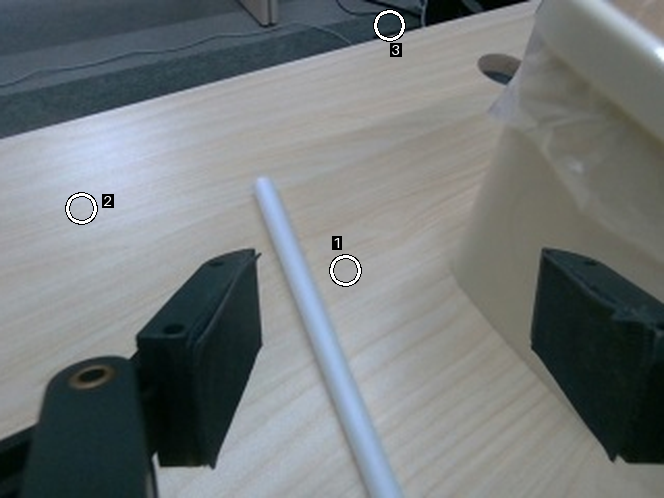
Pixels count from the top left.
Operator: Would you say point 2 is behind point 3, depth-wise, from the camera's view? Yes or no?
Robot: no
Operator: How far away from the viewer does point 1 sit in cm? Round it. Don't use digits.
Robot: twenty-five centimetres
